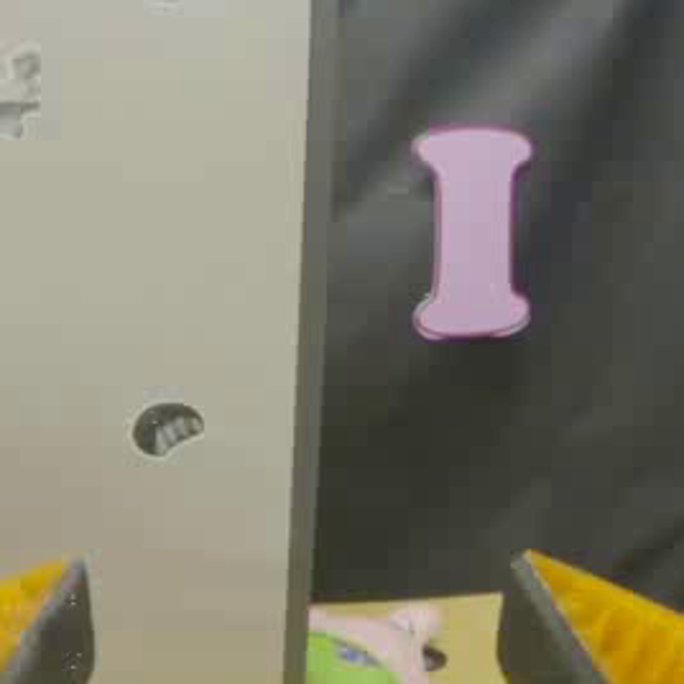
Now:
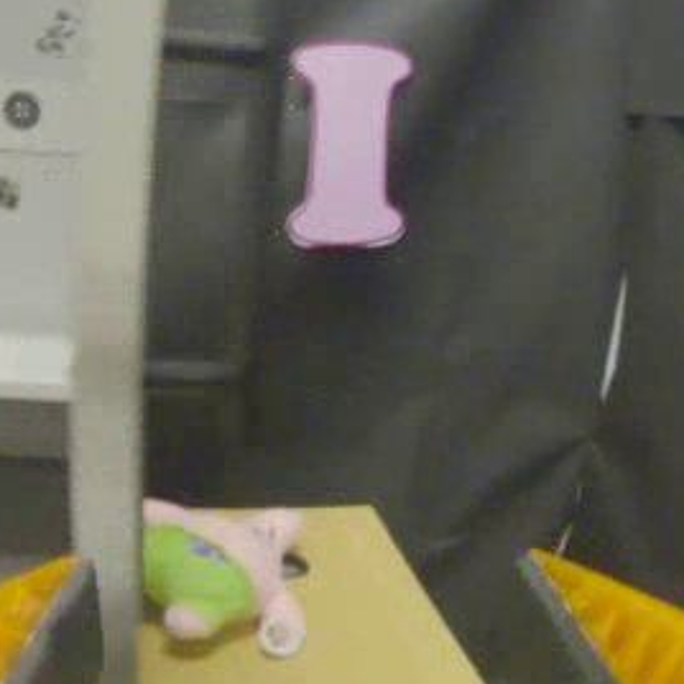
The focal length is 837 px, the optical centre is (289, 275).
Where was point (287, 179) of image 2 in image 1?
[412, 271]
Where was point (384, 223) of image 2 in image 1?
[510, 311]
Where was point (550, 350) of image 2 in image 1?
[675, 428]
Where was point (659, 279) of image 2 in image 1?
out of view
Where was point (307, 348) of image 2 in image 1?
[434, 435]
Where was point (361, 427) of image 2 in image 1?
[491, 514]
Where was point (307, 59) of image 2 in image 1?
[428, 146]
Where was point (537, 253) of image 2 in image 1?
[661, 329]
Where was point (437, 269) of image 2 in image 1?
[564, 353]
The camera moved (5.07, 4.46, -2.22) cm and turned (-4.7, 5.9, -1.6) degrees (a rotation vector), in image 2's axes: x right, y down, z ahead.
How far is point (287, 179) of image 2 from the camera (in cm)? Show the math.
Match in image 1: (412, 271)
Lens distortion: too large to triangulate
Estimated depth ≈ 110.5 cm
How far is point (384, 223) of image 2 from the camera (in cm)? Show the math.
Match in image 1: (510, 311)
Lens distortion: too large to triangulate
Estimated depth ≈ 113.7 cm
